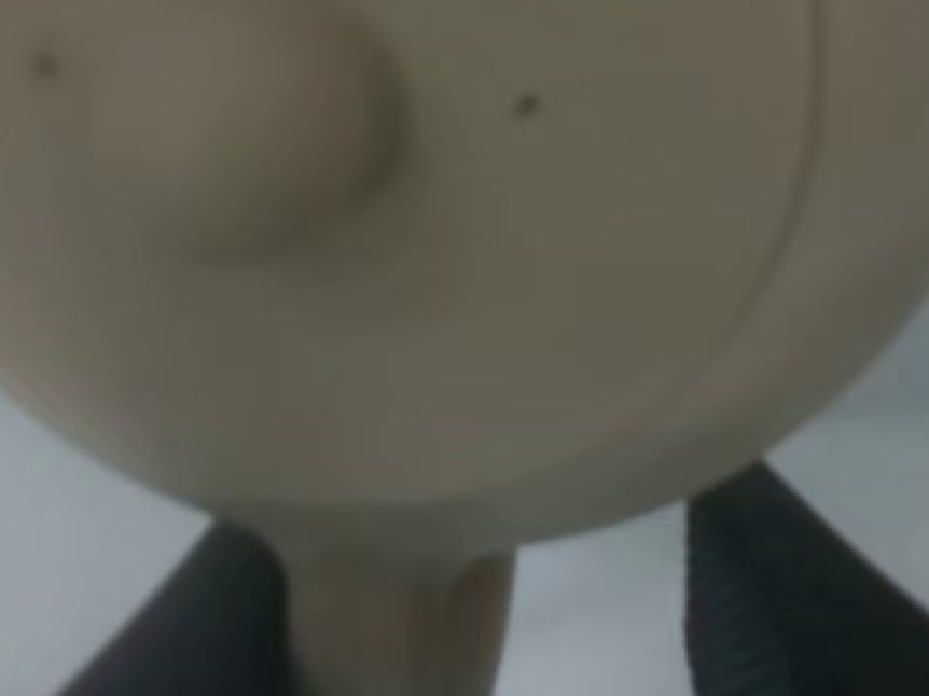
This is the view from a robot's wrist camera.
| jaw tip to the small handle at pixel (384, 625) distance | 1.1 in |
